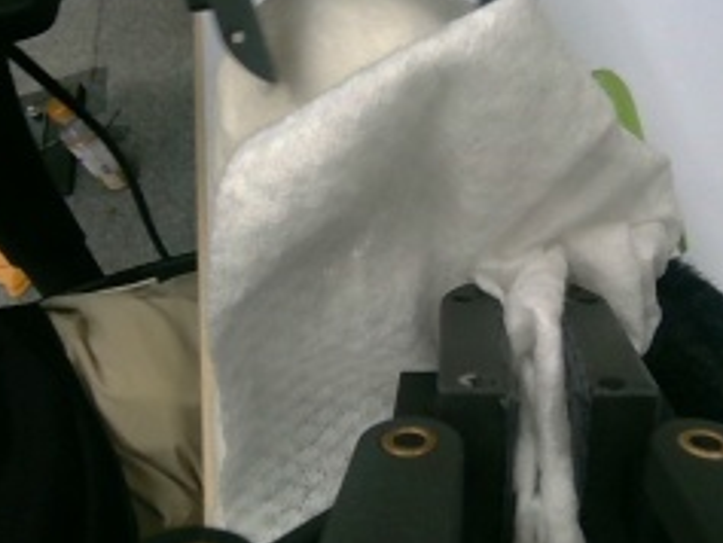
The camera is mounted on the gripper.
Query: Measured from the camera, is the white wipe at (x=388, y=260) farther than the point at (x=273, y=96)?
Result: Nope.
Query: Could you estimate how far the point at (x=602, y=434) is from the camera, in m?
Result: 0.073
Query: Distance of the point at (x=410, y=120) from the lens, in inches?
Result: 3.7
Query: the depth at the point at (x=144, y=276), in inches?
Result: 21.6
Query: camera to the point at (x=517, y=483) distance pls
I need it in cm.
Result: 8.1
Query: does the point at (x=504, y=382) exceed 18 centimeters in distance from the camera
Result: Nope.
